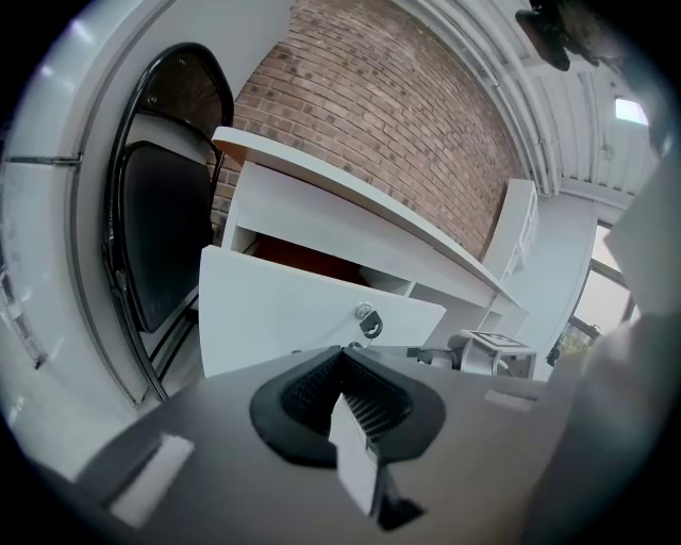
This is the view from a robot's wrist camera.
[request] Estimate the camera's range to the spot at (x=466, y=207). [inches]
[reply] It's roughly 41.2 inches from the lens.
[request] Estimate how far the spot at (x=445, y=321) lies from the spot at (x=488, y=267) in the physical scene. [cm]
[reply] Somewhere around 109.3 centimeters.
